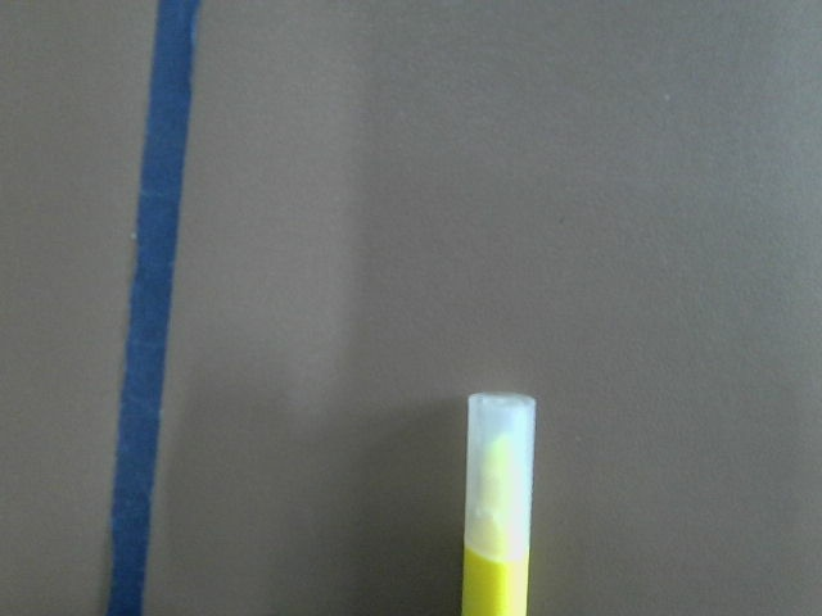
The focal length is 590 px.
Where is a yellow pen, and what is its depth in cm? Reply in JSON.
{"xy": [501, 417], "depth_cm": 14.0}
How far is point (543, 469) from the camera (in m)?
0.15
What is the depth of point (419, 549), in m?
0.15
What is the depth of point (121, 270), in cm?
14.5
